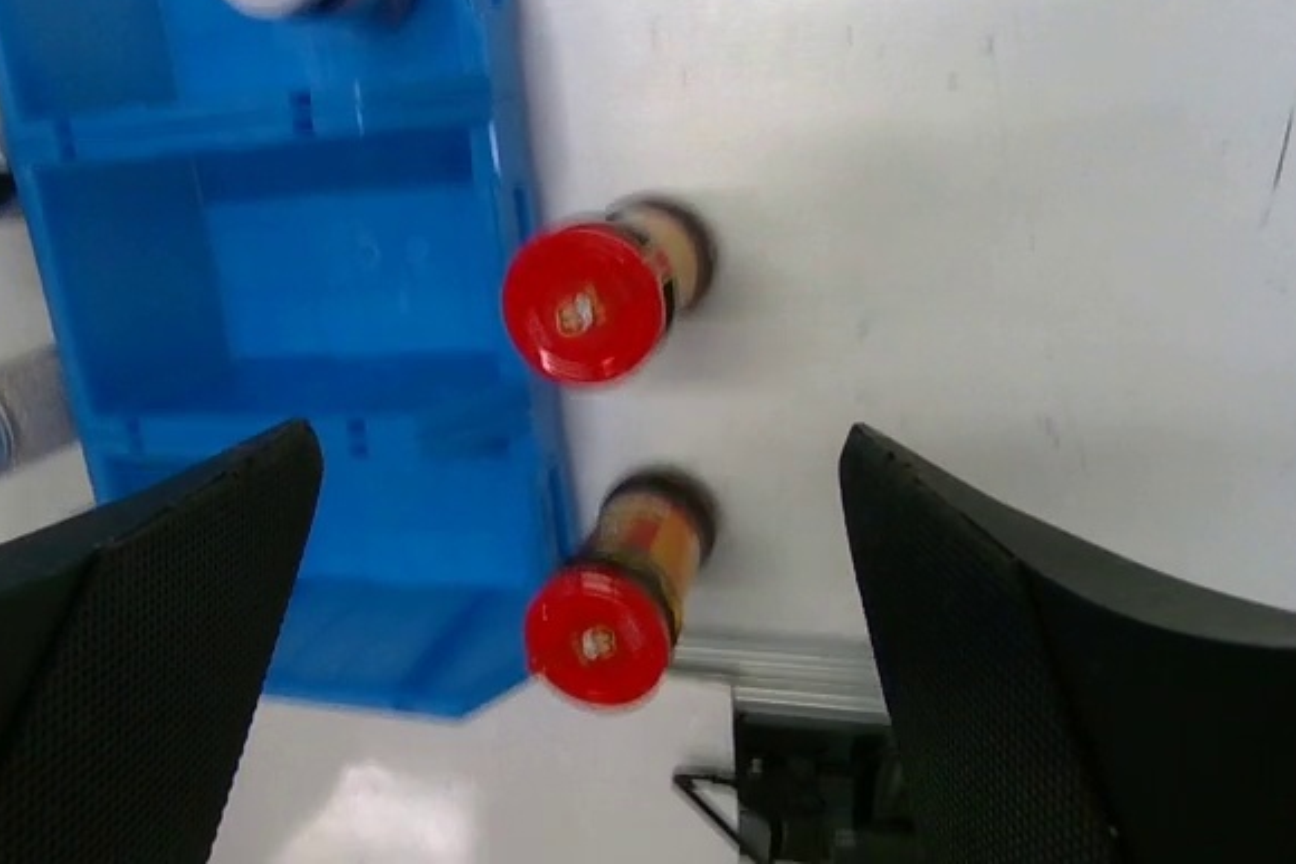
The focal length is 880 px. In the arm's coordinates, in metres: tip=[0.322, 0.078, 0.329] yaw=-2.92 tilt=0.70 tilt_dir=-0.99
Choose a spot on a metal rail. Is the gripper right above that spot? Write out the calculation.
Metal rail: pixel (783, 666)
Going straight down, the gripper lands at: (781, 234)
Error right in the image ~ 0.014 m
Error up in the image ~ -0.252 m
Image right, in the arm's axes = (cos(yaw), sin(yaw)) = (cos(-2.92), sin(-2.92)) = (-0.976, -0.220)
Image up, in the arm's axes = (-sin(yaw), cos(yaw)) = (0.220, -0.976)
Move = error right * image right + error up * image up = 0.014 * (-0.976, -0.220) + (-0.252) * (0.220, -0.976) = (-0.069, 0.243) m
New position = tip + move = (0.322, 0.078) + (-0.069, 0.243) = (0.253, 0.321) m
Distance to move = sqrt((-0.069)**2 + 0.243**2) = 0.253 m
Lined up (within 0.02 m)? 0.253 >= 0.02, so no
